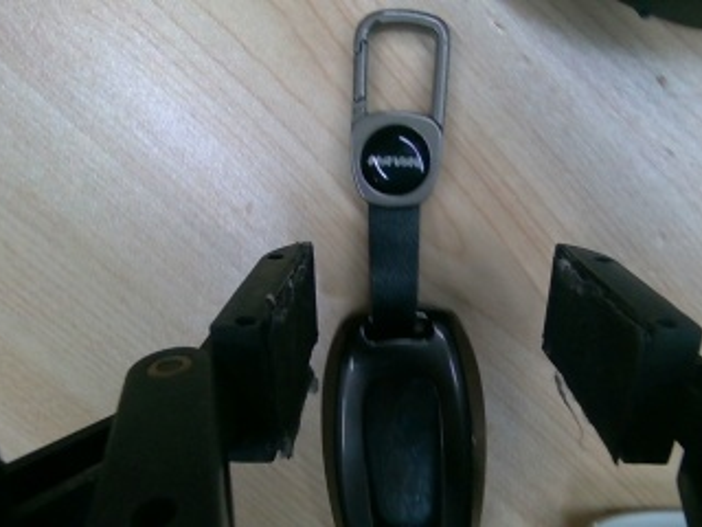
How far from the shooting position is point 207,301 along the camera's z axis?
13.0cm

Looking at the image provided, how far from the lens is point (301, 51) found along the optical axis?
11.2cm

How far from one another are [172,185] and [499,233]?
0.08m

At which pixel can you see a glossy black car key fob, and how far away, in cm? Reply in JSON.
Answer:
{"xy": [402, 429], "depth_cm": 10.2}

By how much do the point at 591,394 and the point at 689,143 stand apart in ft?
0.24

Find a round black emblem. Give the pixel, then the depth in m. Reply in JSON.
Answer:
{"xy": [398, 161], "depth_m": 0.106}

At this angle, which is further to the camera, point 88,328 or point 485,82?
point 88,328

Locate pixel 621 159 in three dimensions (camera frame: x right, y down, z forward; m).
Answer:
(0.066, -0.025, 0.110)

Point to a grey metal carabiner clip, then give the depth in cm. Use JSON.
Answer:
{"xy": [402, 60], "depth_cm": 11.0}

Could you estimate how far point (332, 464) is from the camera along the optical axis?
0.325 feet

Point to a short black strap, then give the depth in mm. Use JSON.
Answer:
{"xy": [395, 258], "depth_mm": 100}

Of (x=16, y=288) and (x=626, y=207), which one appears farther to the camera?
(x=16, y=288)

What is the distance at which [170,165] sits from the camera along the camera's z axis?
0.399 ft

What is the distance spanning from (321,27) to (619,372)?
0.10 metres

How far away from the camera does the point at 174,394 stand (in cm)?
6.5

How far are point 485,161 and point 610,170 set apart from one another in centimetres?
3.1

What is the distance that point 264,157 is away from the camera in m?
0.12

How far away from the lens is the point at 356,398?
9.7cm

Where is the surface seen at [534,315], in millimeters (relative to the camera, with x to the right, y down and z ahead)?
(49, 14, 122)

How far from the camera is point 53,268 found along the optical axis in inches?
5.17

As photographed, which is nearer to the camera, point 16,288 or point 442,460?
point 442,460
